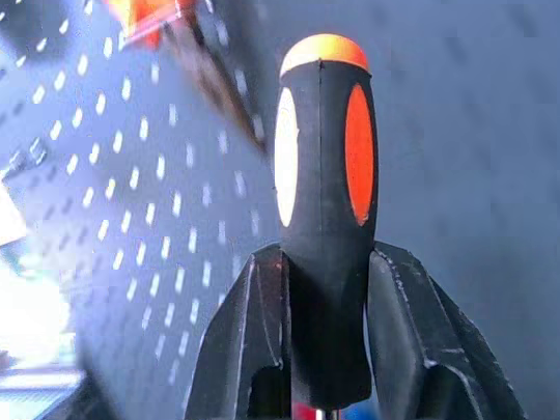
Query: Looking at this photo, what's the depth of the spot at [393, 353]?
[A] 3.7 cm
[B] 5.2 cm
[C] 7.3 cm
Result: C
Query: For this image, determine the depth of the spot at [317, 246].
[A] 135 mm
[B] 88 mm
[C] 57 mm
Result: B
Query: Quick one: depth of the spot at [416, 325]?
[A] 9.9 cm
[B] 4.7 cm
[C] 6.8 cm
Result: C
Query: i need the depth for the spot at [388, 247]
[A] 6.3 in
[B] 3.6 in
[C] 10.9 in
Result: B
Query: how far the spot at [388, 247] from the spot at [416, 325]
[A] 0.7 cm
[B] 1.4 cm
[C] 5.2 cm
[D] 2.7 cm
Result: D
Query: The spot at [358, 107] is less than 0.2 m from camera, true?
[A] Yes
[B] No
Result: A
